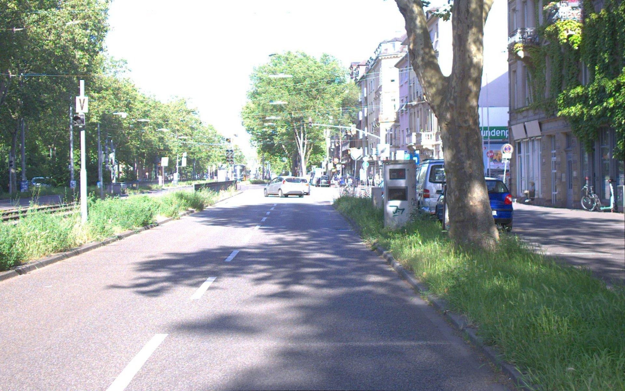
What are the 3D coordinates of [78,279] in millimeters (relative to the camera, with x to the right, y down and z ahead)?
(-3431, 1289, 16486)

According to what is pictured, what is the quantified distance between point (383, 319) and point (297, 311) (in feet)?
3.88

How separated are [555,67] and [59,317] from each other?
44.0 metres

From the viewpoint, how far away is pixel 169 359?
941 centimetres

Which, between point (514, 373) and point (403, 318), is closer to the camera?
point (514, 373)

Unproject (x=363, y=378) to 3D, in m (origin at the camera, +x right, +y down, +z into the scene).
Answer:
(0.41, 1.43, 8.58)

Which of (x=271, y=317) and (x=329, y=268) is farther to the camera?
(x=329, y=268)

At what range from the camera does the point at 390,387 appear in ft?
26.8

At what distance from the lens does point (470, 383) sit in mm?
8423

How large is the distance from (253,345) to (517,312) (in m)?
2.43

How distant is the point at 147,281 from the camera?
16379mm

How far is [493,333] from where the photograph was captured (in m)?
9.94

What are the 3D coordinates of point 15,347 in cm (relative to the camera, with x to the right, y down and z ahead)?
(-266, 140, 1008)

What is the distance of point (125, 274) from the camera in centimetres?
1724

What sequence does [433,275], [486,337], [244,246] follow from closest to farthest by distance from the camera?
[486,337] → [433,275] → [244,246]

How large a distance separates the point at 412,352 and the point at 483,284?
8.77ft

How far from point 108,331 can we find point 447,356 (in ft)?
11.5

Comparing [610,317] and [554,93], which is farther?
[554,93]

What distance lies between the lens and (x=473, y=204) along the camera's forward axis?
55.4ft

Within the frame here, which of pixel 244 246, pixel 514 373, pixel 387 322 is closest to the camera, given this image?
pixel 514 373

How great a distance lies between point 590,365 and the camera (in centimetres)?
764

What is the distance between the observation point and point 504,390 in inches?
318

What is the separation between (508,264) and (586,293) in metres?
3.77
